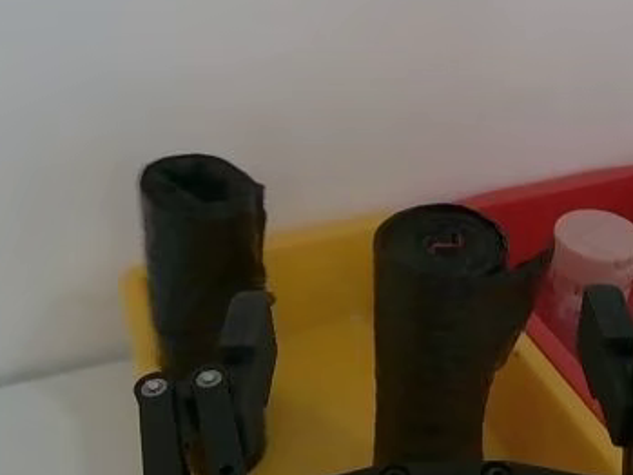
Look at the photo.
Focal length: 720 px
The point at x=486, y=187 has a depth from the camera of 44.5 cm.
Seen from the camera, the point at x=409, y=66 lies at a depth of 38.7 cm.
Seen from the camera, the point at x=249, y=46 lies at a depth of 35.2 cm.
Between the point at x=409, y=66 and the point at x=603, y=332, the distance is 26.0 cm.
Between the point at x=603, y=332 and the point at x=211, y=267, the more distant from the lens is the point at x=211, y=267.
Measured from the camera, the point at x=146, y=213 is 27.1 cm away.
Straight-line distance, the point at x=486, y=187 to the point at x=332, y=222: 10.5 cm.
